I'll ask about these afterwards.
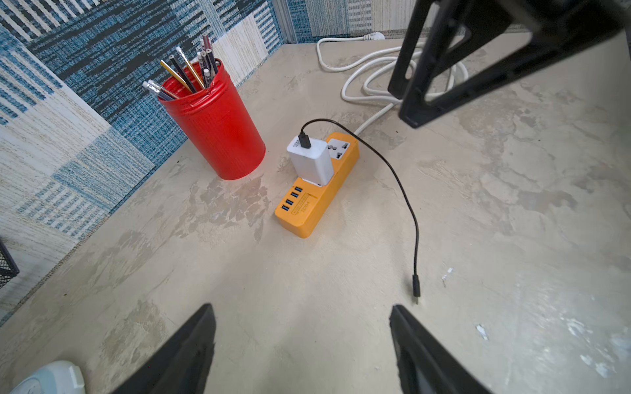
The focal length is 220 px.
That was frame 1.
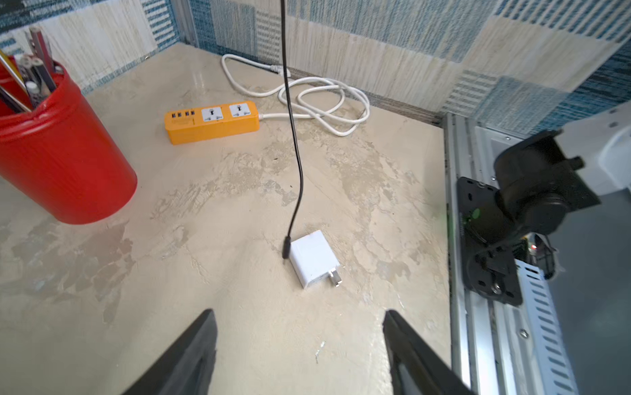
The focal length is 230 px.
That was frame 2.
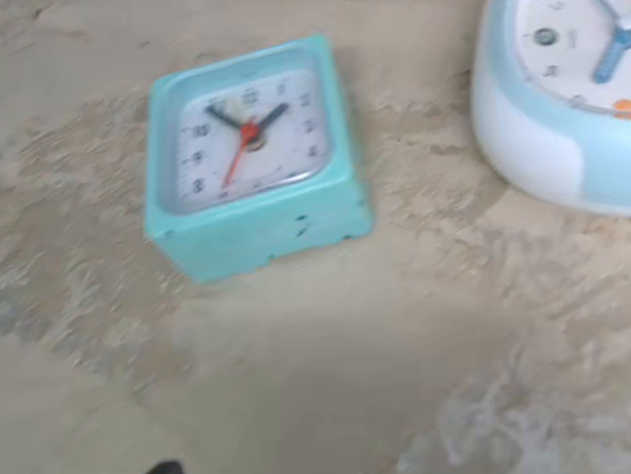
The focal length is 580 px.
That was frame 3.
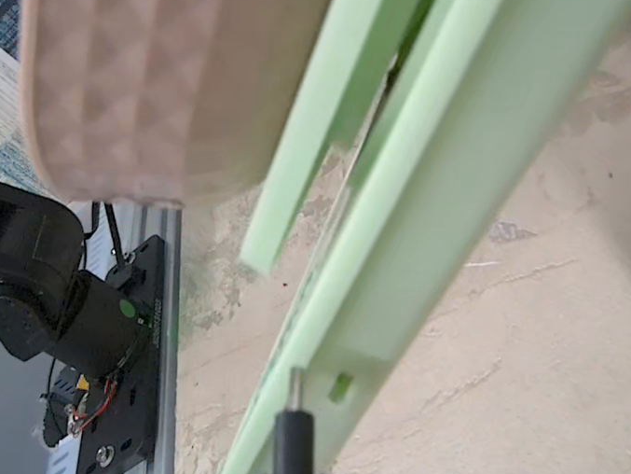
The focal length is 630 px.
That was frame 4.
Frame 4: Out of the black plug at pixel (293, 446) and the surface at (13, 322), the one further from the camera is the surface at (13, 322).
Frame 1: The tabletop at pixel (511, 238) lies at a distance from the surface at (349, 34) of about 65.5 centimetres.
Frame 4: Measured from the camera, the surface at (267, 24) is 8.5 centimetres away.
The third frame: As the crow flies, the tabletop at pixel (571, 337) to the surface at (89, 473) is 13.1 centimetres.
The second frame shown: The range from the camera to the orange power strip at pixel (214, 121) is 39.1 centimetres.
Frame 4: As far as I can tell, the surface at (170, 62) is 8.8 centimetres from the camera.
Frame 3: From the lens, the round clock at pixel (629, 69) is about 15.0 centimetres away.
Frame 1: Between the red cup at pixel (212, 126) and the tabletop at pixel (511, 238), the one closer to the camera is the tabletop.
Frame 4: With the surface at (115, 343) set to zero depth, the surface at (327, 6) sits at -39.6 centimetres.
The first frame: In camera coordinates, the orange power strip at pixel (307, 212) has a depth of 28.0 centimetres.
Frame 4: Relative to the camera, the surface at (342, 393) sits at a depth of 12.2 centimetres.
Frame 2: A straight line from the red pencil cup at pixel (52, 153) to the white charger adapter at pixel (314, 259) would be 29.3 centimetres long.
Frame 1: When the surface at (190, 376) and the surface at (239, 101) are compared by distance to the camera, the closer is the surface at (190, 376).
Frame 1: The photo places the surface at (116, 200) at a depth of 47.2 centimetres.
